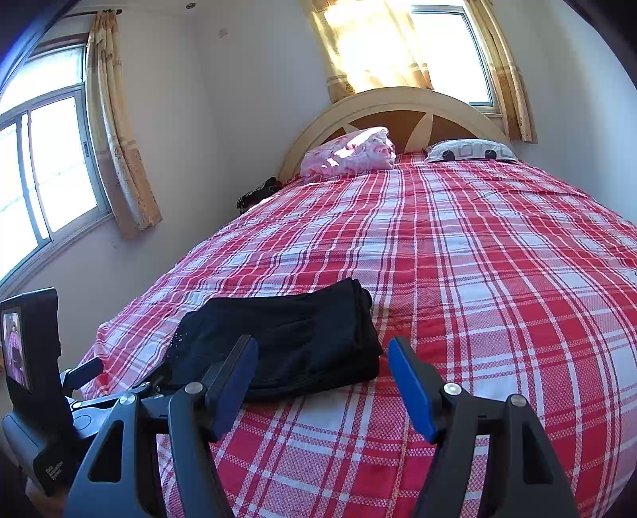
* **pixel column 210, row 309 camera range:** 328 mm.
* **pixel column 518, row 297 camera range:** 225 mm.
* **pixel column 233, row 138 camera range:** 1813 mm.
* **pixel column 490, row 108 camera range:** 1175 mm.
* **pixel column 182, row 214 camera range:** 1527 mm.
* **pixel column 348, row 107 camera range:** 1461 mm.
